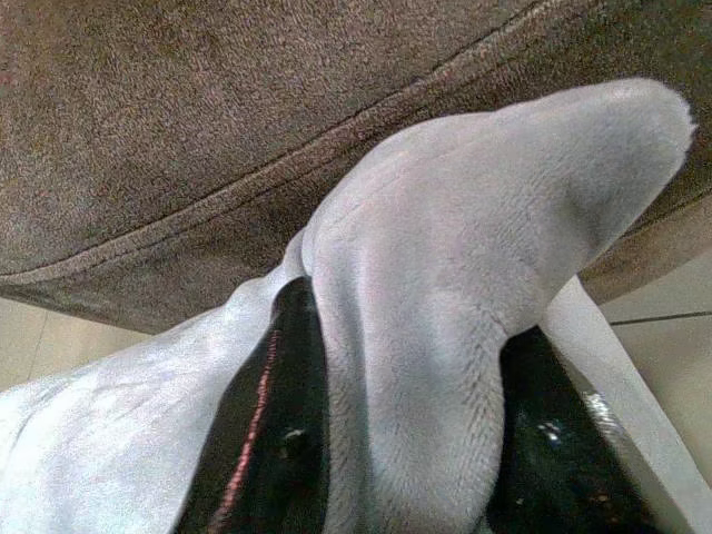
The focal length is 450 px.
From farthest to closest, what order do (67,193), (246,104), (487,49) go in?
(67,193) → (246,104) → (487,49)

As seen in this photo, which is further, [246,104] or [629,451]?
[246,104]

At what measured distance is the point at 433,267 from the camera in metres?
0.066

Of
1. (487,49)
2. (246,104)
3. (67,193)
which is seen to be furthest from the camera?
(67,193)

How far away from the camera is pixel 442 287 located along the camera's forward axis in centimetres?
6.4

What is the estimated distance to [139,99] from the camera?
121mm

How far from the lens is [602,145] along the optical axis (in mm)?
61

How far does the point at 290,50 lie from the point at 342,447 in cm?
8.9

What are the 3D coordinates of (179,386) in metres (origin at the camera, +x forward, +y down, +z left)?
(0.110, 0.030, 0.043)

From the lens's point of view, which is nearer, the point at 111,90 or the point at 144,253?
the point at 111,90

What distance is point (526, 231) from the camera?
6.3cm

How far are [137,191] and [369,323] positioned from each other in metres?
0.103

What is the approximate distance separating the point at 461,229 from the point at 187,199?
0.331 feet

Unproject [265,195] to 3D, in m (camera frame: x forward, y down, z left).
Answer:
(0.135, -0.020, 0.027)

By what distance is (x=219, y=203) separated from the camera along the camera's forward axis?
138 mm

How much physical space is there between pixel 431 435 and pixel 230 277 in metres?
0.132

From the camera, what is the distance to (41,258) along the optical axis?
16.8 centimetres

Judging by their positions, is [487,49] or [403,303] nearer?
[403,303]

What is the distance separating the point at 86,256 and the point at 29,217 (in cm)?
2.1

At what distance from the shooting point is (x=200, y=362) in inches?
4.54

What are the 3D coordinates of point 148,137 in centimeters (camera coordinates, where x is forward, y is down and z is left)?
(12.7, -3.5, 5.8)

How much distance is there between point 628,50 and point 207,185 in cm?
11.5

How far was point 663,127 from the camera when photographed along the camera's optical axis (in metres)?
0.060
